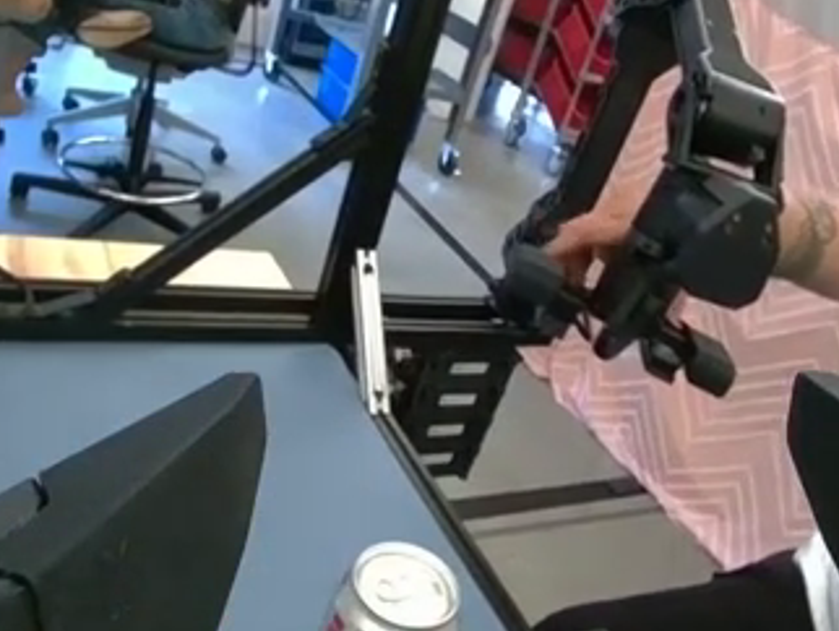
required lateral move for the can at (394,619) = Left
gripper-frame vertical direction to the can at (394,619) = Down
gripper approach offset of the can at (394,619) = 18.0 cm
